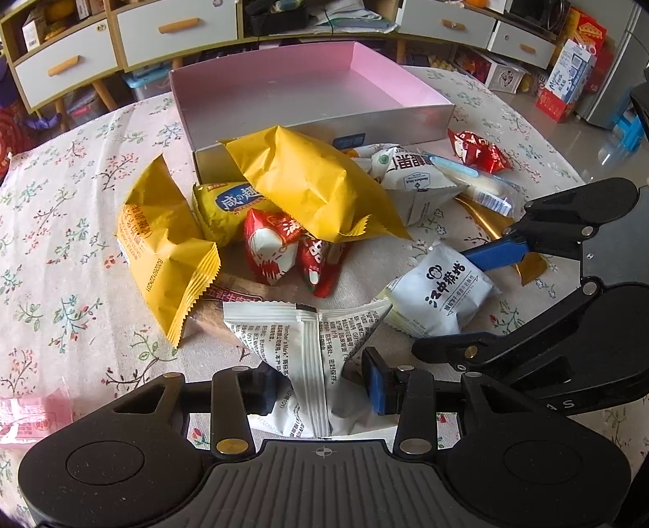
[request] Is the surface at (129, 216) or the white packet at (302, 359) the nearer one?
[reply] The white packet at (302, 359)
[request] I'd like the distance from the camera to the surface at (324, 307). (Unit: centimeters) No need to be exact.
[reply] 19 cm
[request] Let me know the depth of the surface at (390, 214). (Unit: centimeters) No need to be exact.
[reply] 18 cm
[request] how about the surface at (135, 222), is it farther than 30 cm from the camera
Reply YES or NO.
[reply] NO
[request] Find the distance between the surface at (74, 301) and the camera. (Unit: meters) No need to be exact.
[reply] 0.17 m
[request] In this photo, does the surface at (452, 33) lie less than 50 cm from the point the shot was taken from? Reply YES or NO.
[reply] NO
